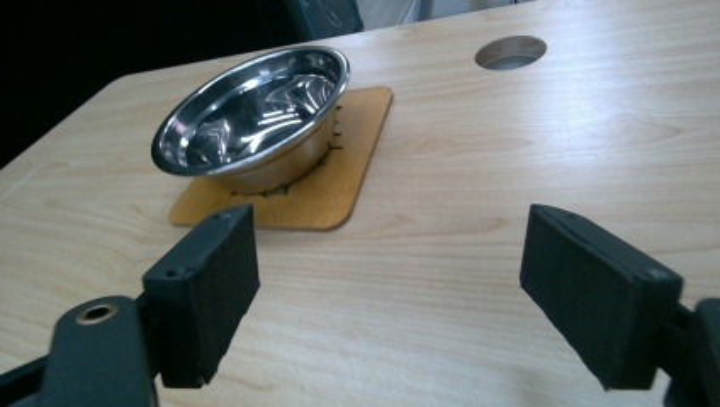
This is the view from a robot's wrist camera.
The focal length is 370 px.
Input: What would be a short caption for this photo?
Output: Metal bowl on a wooden board
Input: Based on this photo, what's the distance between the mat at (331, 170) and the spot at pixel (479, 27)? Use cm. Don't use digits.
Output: nineteen centimetres
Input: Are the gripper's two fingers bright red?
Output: No, the gripper's fingers are black.
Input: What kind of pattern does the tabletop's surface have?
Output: light wood grain
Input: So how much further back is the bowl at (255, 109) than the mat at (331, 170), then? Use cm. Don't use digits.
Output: four centimetres
